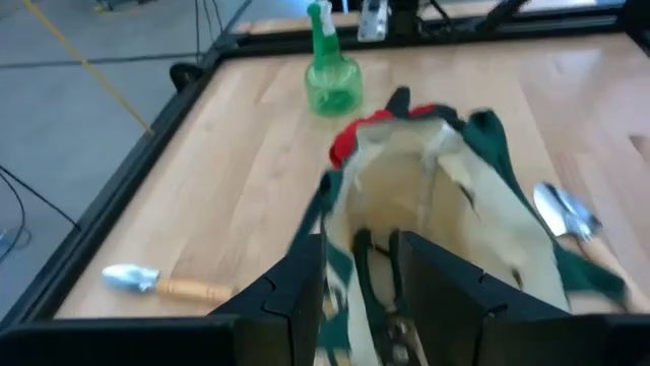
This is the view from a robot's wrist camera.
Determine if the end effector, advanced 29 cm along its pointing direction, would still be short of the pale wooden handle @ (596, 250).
no
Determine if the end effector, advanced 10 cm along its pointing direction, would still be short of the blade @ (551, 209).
yes
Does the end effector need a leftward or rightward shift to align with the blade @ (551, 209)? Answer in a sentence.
In this image, the blade @ (551, 209) sits on the gripper's right.
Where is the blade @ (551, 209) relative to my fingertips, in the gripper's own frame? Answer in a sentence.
In the end effector's own frame, reaching the blade @ (551, 209) takes a move of 22.6 cm to the right, 8.6 cm down and 21.9 cm forward.
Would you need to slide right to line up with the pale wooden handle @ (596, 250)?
yes
